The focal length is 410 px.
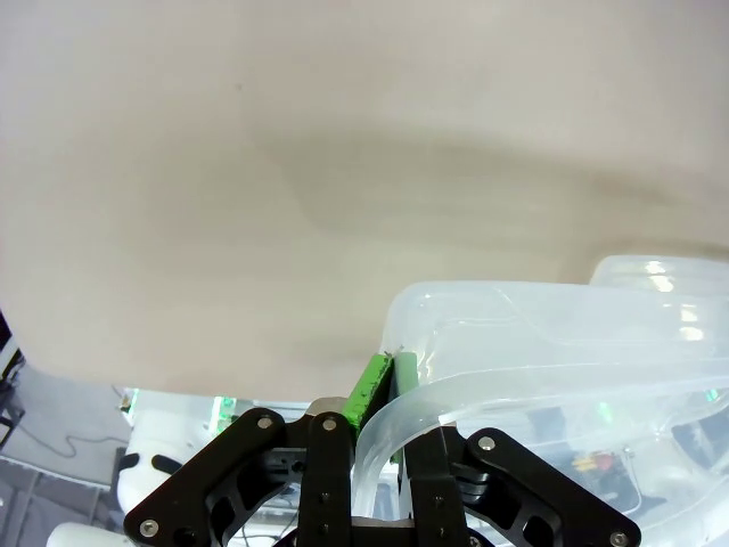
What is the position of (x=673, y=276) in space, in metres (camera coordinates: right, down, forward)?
(0.339, -0.003, 0.363)

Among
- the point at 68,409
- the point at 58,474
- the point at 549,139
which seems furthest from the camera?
the point at 58,474

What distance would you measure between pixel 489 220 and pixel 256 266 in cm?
20.0

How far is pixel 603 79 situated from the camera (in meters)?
0.261

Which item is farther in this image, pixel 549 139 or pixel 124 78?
pixel 549 139

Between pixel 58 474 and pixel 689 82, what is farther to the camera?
pixel 58 474

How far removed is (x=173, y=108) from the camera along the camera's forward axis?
0.262 m

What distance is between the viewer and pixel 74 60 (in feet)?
0.745

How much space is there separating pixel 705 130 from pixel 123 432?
8.122ft

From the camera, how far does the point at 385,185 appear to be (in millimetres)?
309

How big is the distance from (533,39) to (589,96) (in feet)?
0.220

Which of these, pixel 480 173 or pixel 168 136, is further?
pixel 480 173

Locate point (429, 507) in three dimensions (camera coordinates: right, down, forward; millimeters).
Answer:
(14, 50, 80)

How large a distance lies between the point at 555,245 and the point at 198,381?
0.393m

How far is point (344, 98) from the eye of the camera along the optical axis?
26.9 centimetres

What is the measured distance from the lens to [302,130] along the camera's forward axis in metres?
0.280

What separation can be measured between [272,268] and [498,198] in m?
0.197

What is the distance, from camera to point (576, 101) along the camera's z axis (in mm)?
273

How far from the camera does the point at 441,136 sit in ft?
0.948

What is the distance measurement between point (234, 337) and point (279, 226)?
0.437ft

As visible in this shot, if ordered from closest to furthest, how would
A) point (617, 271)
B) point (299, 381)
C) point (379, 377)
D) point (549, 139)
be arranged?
point (379, 377) < point (549, 139) < point (617, 271) < point (299, 381)

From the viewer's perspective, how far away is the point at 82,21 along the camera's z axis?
21.0 centimetres

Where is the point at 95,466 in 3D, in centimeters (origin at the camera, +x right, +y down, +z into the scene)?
(-175.2, 121.7, 208.3)
